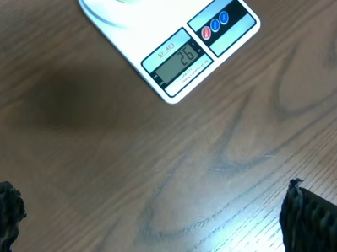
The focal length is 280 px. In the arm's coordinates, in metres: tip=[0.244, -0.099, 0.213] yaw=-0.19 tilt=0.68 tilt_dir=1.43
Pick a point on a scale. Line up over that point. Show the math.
Scale: pixel (168, 38)
Spot straight below the gripper: (159, 178)
Gap right in the picture ≈ 0.010 m
Gap up in the picture ≈ 0.159 m
Picture right, in the arm's axes = (cos(yaw), sin(yaw)) = (cos(-0.19), sin(-0.19)) = (0.982, -0.189)
Picture up, in the arm's axes = (-sin(yaw), cos(yaw)) = (0.189, 0.982)
Move = gap right × picture right + gap up × picture up = 0.010 × (0.982, -0.189) + 0.159 × (0.189, 0.982) = (0.040, 0.154) m
New position = tip + move = (0.244, -0.099) + (0.040, 0.154) = (0.284, 0.055) m
Length of the move = √(0.040² + 0.154²) = 0.159 m
Lined up before moving (within 0.02 m)? 0.159 ≥ 0.02, so no
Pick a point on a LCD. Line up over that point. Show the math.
LCD: pixel (180, 58)
Spot straight below the gripper: (159, 178)
Gap right in the picture ≈ 0.024 m
Gap up in the picture ≈ 0.136 m
Picture right, in the arm's axes = (cos(yaw), sin(yaw)) = (cos(-0.19), sin(-0.19)) = (0.982, -0.189)
Picture up, in the arm's axes = (-sin(yaw), cos(yaw)) = (0.189, 0.982)
Move = gap right × picture right + gap up × picture up = 0.024 × (0.982, -0.189) + 0.136 × (0.189, 0.982) = (0.049, 0.129) m
New position = tip + move = (0.244, -0.099) + (0.049, 0.129) = (0.293, 0.030) m
Length of the move = √(0.049² + 0.129²) = 0.138 m
Lined up before moving (within 0.02 m)? 0.138 ≥ 0.02, so no
